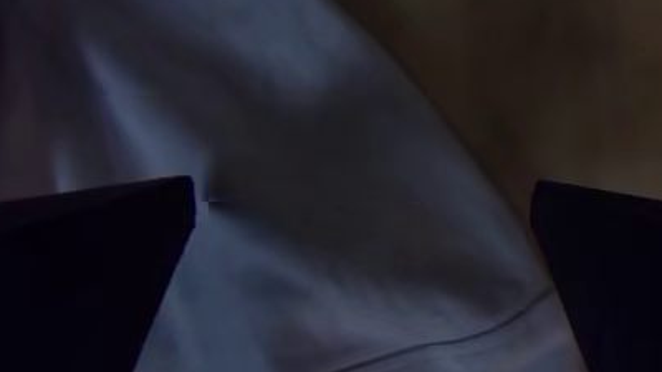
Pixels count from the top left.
From where the picture was taken, the surface at (494, 78) is about 0.13 m away.
Along the camera's viewing axis, the surface at (573, 199) is 0.09 m out.
Weighing the surface at (55, 214) against the surface at (179, 95) for camera distance, the nearer is the surface at (55, 214).
